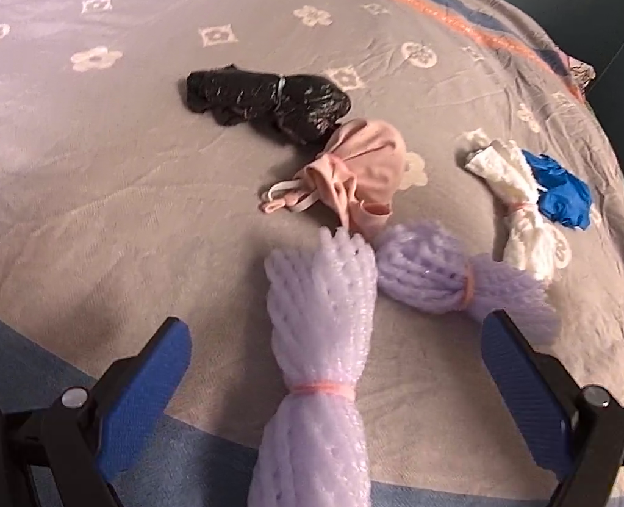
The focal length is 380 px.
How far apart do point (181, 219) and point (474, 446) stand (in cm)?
20.6

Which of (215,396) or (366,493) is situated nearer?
(366,493)

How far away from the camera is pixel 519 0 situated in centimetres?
107.3

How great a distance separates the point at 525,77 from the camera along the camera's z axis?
447mm

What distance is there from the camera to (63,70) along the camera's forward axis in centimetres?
24.0

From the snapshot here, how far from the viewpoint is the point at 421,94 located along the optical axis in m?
0.347

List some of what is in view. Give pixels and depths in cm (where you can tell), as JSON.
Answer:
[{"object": "bed", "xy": [29, 118], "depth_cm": 20.5}, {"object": "banded foam net", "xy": [316, 386]}]

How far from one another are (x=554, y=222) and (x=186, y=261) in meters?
0.325

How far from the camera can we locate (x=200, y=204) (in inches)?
8.43

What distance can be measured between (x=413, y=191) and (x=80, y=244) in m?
0.228

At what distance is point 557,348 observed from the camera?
0.228 meters

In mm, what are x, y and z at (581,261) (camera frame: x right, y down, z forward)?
(254, 14, 290)

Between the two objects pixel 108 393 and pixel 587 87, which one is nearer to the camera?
pixel 108 393

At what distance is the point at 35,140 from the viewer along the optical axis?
0.198 meters

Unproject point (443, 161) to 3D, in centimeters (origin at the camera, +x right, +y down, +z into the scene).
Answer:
(11.4, -7.9, 30.5)

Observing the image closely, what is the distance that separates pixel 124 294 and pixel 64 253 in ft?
0.142

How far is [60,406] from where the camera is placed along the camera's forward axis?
0.068m

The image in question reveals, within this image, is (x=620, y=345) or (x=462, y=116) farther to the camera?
(x=462, y=116)
